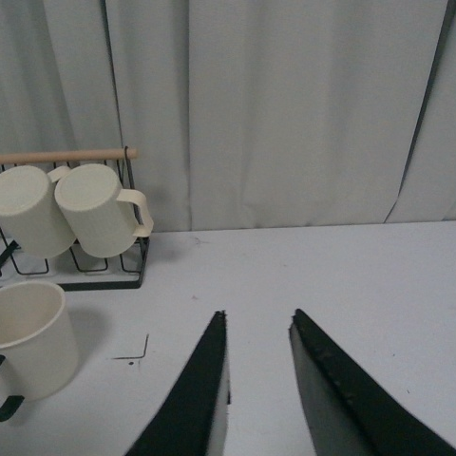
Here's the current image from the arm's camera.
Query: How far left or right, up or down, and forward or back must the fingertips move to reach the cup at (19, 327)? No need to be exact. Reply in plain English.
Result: Should be 215 mm to the left, 221 mm down and 223 mm forward.
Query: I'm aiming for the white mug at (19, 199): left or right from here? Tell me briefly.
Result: Left, I think.
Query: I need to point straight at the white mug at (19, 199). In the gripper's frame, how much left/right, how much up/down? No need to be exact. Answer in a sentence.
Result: To center the white mug at (19, 199) on the tool axis, the gripper moves 223 mm to the left and 109 mm down.
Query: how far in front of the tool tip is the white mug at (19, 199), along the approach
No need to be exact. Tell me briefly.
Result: Approx. 306 mm.
